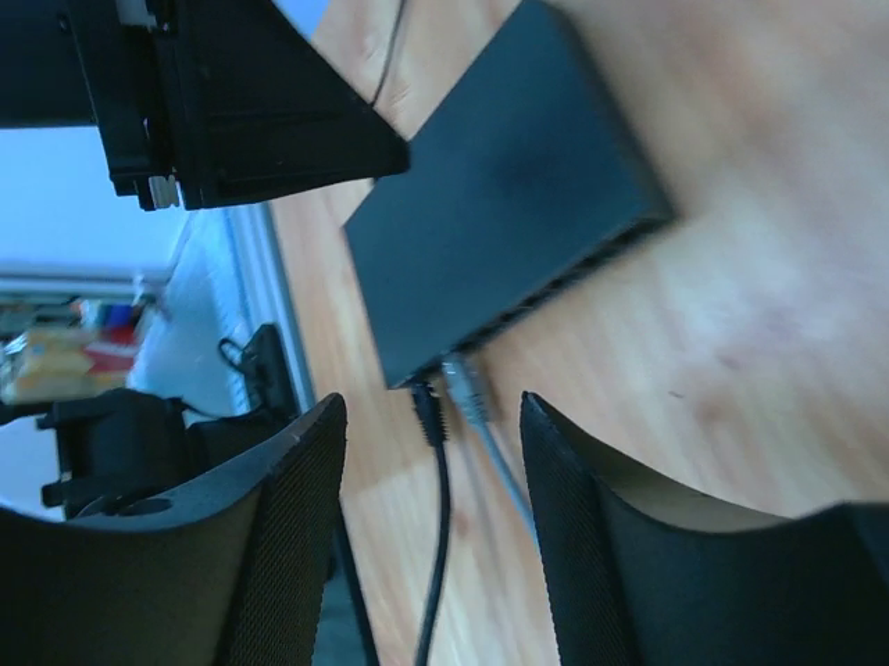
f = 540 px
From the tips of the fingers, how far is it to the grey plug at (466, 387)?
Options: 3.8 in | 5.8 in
3.8 in
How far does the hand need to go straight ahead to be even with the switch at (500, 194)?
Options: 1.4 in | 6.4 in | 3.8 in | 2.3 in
3.8 in
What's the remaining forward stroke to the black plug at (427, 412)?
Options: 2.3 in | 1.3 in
2.3 in
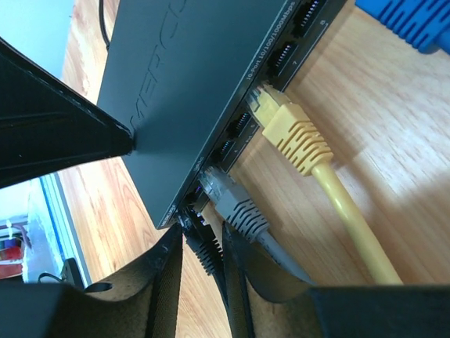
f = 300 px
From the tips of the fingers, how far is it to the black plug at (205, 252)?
0.6 in
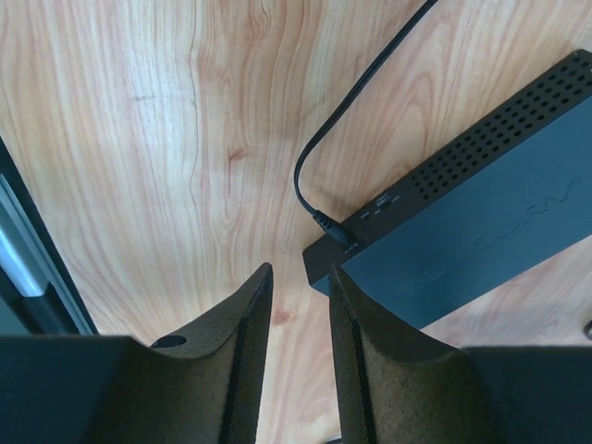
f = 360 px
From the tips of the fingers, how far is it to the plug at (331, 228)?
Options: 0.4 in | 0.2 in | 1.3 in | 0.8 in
1.3 in
